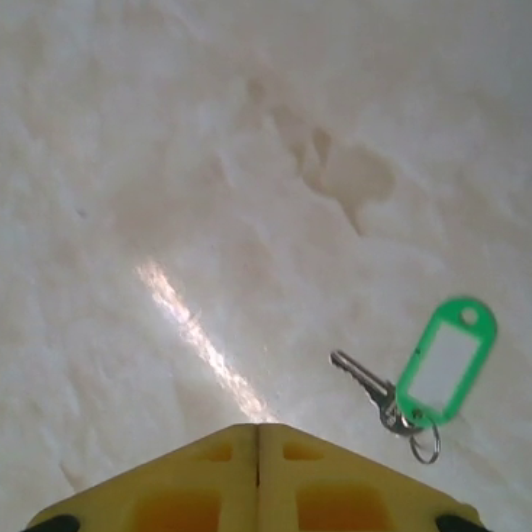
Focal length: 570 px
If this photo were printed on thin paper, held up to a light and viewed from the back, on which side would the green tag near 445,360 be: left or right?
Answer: left
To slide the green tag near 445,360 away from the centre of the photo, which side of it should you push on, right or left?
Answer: left
